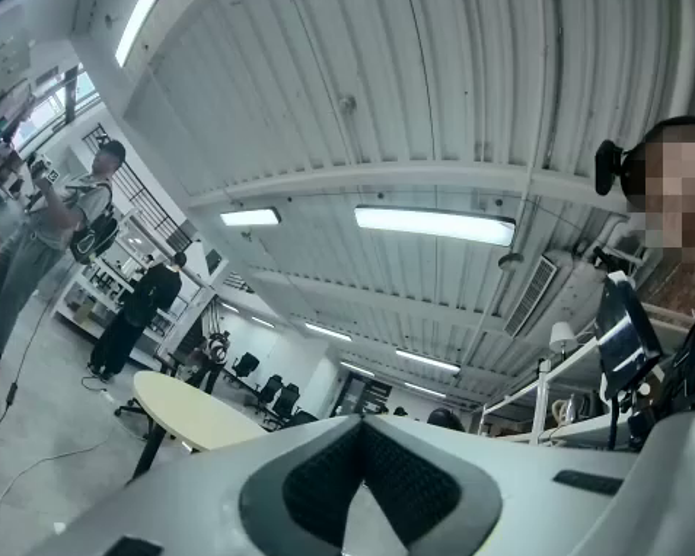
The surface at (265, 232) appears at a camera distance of 328 centimetres.
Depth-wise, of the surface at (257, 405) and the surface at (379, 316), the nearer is the surface at (379, 316).
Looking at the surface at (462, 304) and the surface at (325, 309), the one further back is the surface at (325, 309).
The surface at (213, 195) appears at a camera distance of 287 centimetres.
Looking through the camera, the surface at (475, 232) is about 136 centimetres away.
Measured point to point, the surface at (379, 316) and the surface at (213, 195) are 333 centimetres apart.
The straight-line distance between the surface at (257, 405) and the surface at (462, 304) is 545 centimetres.
